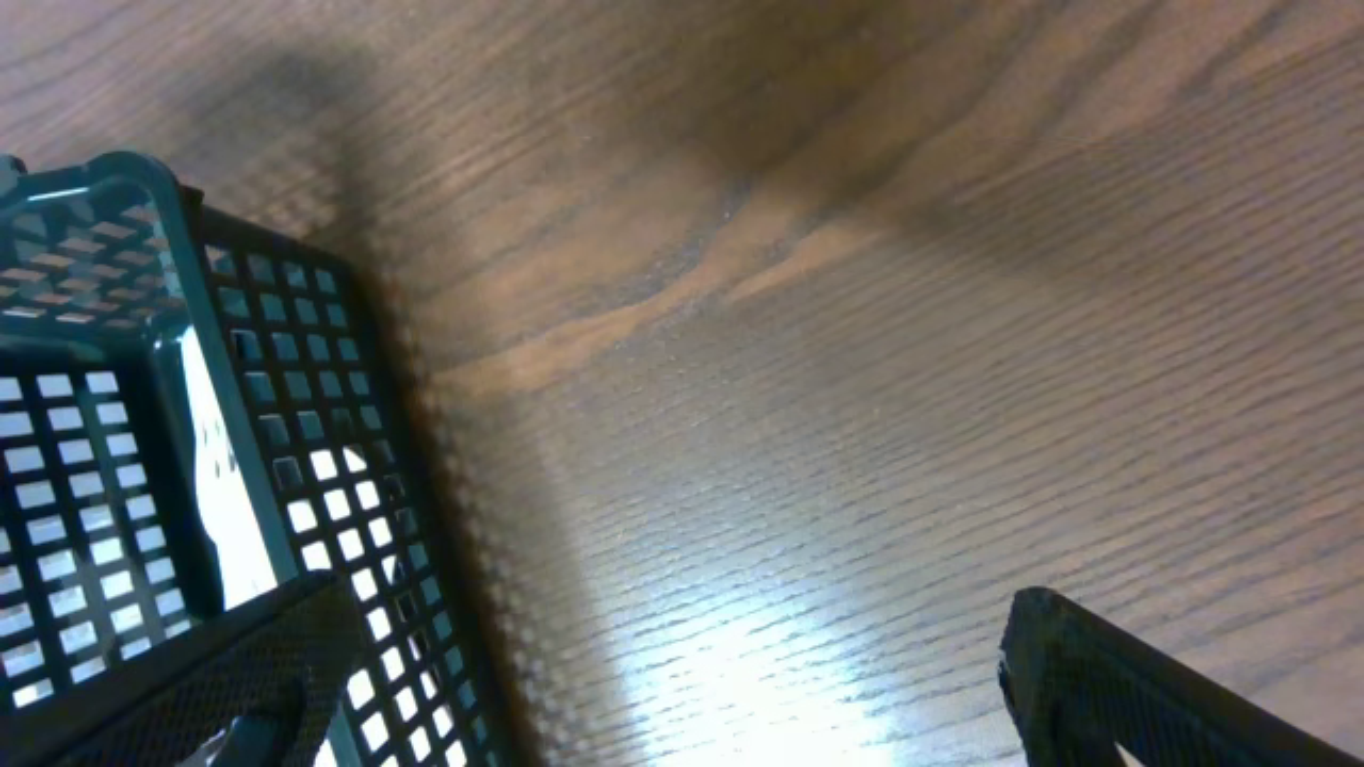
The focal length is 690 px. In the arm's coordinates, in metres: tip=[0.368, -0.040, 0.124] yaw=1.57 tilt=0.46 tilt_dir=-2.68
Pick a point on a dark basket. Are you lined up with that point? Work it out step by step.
Dark basket: pixel (135, 267)
Spot straight below the gripper: (767, 480)
Error right in the image ≈ -0.194 m
Error up in the image ≈ 0.068 m
Image right, in the arm's axes = (cos(yaw), sin(yaw)) = (cos(1.57), sin(1.57)) = (0.001, 1.000)
Image up, in the arm's axes = (-sin(yaw), cos(yaw)) = (-1.000, 0.001)
Move = error right × image right + error up × image up = -0.194 × (0.001, 1.000) + 0.068 × (-1.000, 0.001) = (-0.068, -0.194) m
New position = tip + move = (0.368, -0.040) + (-0.068, -0.194) = (0.300, -0.234) m
Distance to move = √((-0.068)² + (-0.194)²) = 0.206 m
Lined up (within 0.02 m)? 0.206 ≥ 0.02, so no
